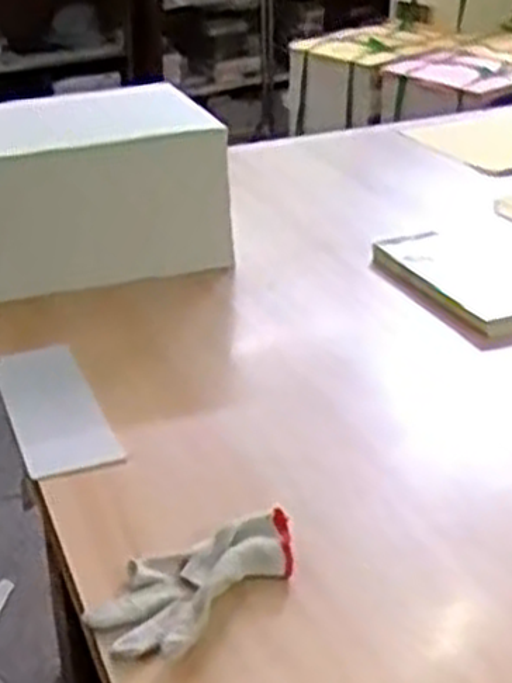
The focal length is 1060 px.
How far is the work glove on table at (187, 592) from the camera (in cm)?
85.8
